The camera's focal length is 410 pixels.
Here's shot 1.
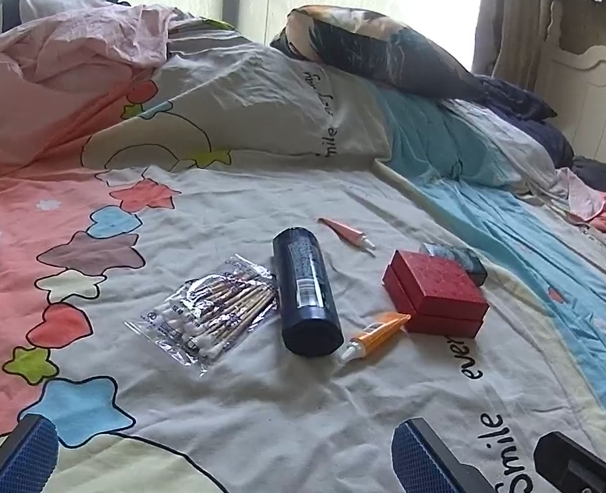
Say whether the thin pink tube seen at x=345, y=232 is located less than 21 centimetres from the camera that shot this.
no

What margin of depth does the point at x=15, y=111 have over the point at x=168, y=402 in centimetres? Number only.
23

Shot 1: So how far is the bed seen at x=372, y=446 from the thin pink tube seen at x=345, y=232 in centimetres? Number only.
24

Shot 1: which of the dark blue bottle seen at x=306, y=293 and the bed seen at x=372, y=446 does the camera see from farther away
dark blue bottle

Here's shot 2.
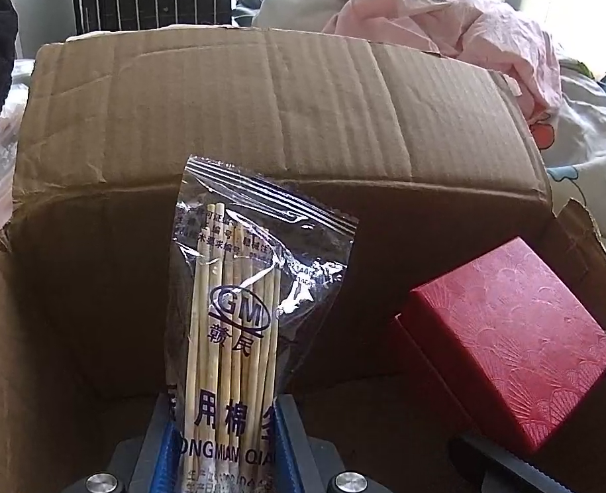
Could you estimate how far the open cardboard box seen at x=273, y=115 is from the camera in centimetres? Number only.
15

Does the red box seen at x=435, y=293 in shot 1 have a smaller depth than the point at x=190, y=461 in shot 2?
no

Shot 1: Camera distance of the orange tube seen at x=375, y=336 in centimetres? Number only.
28

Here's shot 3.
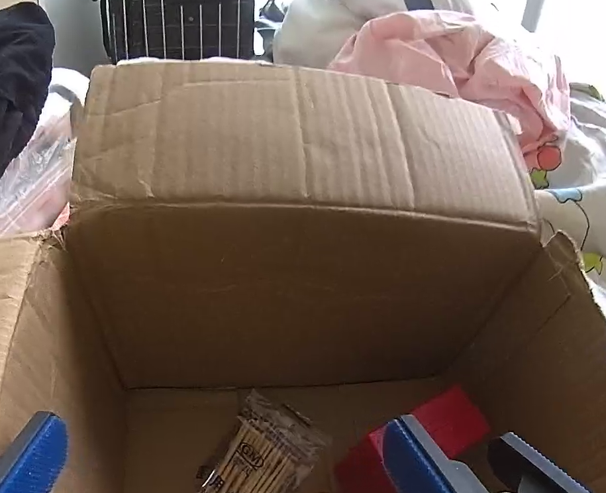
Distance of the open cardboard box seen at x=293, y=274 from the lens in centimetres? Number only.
19

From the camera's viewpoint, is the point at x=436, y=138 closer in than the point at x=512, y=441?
no

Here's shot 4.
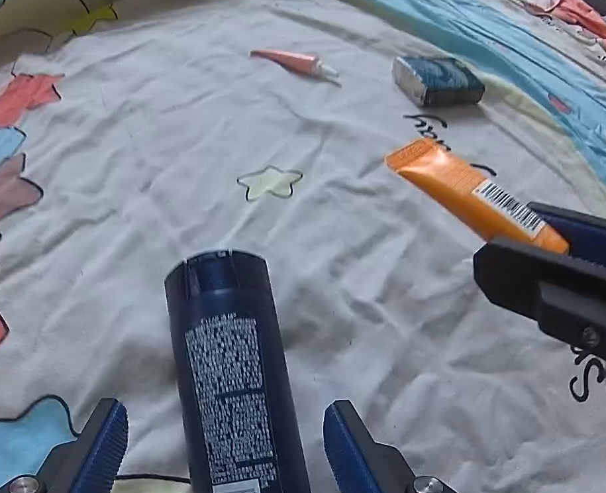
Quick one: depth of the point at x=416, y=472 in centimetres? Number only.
14

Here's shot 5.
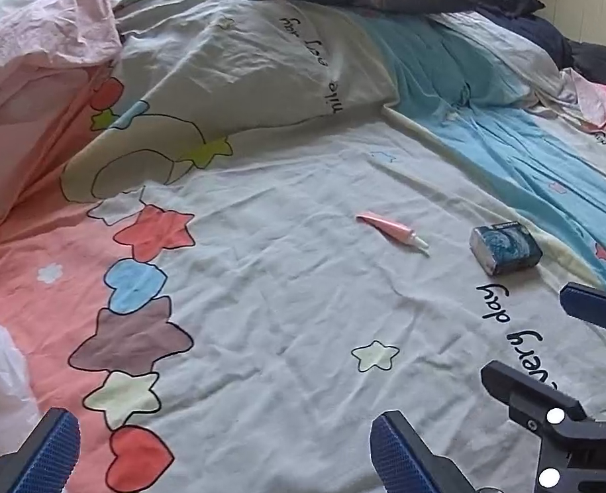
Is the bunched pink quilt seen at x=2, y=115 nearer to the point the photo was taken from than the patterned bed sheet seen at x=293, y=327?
no

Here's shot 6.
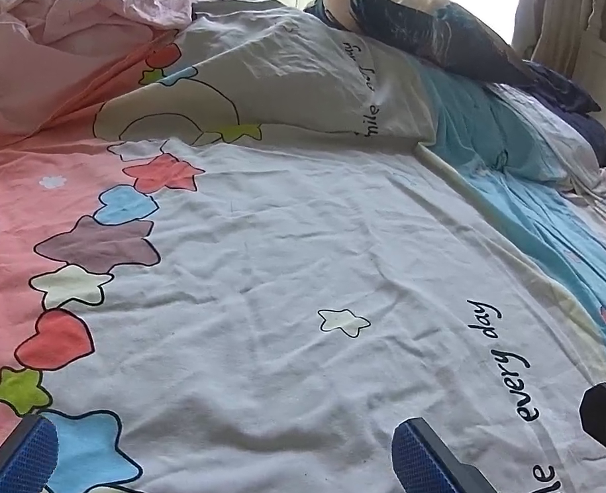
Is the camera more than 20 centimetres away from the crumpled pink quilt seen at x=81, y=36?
yes

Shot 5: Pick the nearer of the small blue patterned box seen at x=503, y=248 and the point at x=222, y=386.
point at x=222, y=386

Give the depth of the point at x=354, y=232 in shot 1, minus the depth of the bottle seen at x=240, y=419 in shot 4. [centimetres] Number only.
30

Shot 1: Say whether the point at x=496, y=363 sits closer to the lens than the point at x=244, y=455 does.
no

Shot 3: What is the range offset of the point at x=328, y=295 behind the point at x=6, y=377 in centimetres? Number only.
11

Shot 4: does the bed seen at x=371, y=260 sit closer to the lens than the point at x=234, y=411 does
no

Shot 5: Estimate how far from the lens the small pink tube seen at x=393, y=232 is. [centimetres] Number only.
37

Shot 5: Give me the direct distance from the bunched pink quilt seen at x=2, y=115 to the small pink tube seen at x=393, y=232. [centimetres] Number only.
46

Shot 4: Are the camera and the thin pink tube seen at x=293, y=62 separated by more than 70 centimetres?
no

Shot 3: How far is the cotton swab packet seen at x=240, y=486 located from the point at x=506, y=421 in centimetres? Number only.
17

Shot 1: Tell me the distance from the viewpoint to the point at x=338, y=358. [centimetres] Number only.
27

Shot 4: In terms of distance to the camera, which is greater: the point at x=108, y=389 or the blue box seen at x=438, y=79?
blue box seen at x=438, y=79

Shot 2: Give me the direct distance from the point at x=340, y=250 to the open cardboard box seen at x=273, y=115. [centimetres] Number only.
5

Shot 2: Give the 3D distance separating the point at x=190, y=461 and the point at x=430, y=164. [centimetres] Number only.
14

